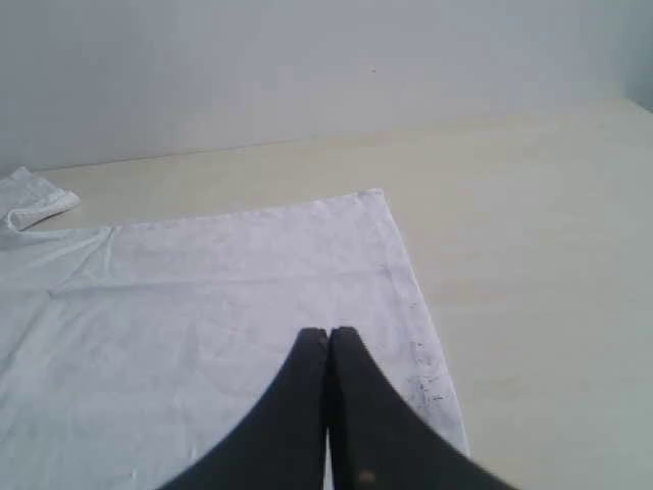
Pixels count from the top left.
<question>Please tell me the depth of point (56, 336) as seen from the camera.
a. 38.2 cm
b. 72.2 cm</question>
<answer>a.</answer>
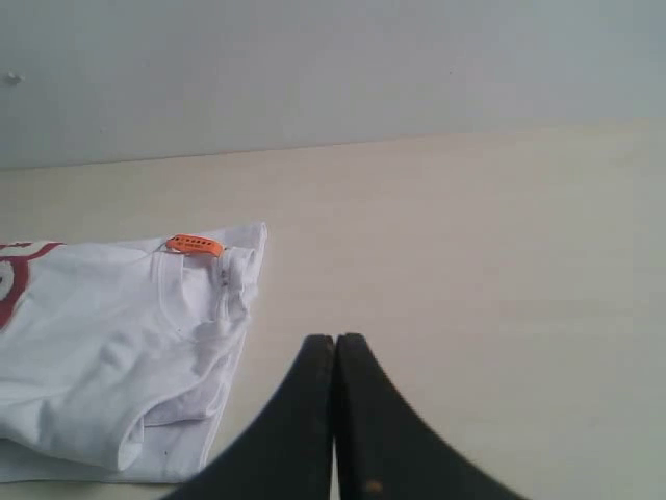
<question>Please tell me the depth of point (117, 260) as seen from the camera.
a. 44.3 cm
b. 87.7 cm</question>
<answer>a.</answer>
